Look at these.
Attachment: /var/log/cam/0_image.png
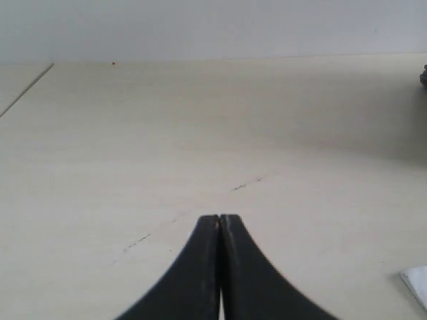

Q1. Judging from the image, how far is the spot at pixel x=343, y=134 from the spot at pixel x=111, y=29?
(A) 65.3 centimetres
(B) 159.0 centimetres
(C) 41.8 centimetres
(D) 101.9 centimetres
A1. (C) 41.8 centimetres

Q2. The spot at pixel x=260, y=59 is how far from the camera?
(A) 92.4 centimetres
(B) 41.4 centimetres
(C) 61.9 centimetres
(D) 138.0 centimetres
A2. (C) 61.9 centimetres

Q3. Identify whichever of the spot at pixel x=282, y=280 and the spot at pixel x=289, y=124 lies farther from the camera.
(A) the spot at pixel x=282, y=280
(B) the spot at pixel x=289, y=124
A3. (B) the spot at pixel x=289, y=124

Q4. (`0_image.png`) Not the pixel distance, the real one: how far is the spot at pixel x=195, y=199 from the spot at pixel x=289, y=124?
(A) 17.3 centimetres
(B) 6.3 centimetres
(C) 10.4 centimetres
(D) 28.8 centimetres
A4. (A) 17.3 centimetres

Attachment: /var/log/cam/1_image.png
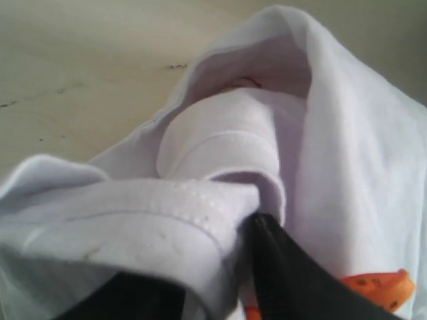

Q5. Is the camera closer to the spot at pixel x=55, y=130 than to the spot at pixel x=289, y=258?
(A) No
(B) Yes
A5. (A) No

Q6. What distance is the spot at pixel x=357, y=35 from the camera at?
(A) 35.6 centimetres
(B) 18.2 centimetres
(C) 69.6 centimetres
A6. (A) 35.6 centimetres

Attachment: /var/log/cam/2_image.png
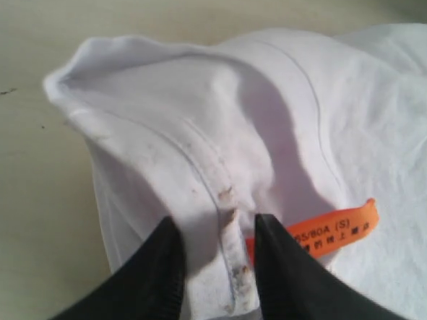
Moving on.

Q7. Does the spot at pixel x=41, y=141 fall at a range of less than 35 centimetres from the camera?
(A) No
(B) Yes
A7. (B) Yes

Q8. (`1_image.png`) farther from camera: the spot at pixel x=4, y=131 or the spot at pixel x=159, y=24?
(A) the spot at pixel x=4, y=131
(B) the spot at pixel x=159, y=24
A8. (B) the spot at pixel x=159, y=24

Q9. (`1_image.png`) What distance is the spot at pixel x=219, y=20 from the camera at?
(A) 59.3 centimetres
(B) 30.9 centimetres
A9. (B) 30.9 centimetres

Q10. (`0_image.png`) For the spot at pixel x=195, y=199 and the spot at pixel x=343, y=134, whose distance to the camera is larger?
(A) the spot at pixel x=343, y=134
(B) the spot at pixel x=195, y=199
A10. (A) the spot at pixel x=343, y=134

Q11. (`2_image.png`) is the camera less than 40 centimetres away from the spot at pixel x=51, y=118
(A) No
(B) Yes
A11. (B) Yes

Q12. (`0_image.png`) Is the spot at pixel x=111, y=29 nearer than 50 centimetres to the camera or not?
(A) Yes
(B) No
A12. (B) No

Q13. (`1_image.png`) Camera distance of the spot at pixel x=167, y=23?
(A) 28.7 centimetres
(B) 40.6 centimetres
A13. (A) 28.7 centimetres

